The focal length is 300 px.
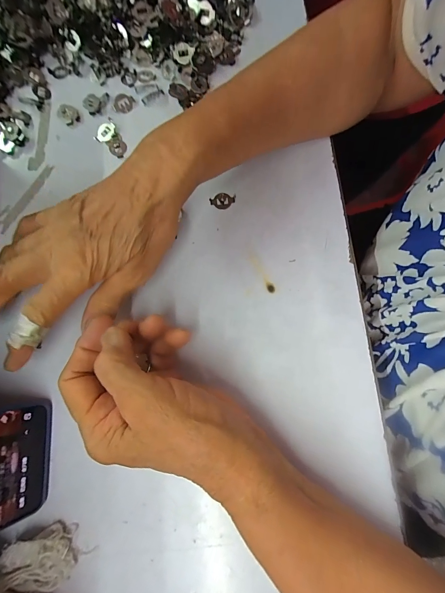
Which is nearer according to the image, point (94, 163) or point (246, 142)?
point (246, 142)

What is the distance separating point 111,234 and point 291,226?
153 millimetres

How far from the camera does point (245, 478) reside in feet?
0.520

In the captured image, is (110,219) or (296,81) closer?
(110,219)

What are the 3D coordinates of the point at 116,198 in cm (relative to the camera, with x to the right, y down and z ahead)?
(-7.0, -6.5, 19.8)

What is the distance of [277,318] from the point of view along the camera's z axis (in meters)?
0.251

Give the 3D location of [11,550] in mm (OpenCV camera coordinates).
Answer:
(-142, 171, 201)

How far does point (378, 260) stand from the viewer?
284 millimetres

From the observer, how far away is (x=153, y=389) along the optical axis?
0.158 m

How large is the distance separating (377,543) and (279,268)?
19.4cm

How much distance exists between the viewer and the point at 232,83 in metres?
0.223

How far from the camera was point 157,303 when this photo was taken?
0.249 m

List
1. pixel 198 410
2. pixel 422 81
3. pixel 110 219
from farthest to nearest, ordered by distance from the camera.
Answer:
pixel 422 81 > pixel 110 219 > pixel 198 410

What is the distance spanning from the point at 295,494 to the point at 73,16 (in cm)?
44.2

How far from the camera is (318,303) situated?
0.252 meters

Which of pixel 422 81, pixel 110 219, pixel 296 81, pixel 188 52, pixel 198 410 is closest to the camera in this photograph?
pixel 198 410

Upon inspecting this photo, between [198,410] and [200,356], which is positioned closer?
[198,410]

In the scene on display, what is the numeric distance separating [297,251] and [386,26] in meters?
0.179

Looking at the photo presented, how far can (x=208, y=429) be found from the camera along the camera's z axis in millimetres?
159

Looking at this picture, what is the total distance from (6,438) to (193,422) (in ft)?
0.471

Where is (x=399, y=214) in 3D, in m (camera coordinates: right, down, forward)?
(0.163, -0.075, 0.276)

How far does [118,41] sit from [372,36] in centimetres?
23.2

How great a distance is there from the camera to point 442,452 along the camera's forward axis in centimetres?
20.3
